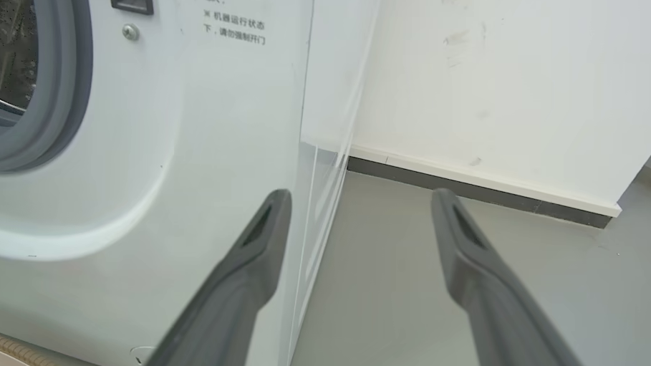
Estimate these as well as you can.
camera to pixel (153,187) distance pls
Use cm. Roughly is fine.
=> Roughly 24 cm
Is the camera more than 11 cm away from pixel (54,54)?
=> Yes
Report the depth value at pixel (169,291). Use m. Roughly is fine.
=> Roughly 0.31 m
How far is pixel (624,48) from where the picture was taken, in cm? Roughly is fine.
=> Roughly 63 cm
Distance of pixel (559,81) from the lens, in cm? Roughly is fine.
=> Roughly 70 cm
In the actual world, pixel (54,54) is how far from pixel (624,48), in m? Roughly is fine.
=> Roughly 0.88 m
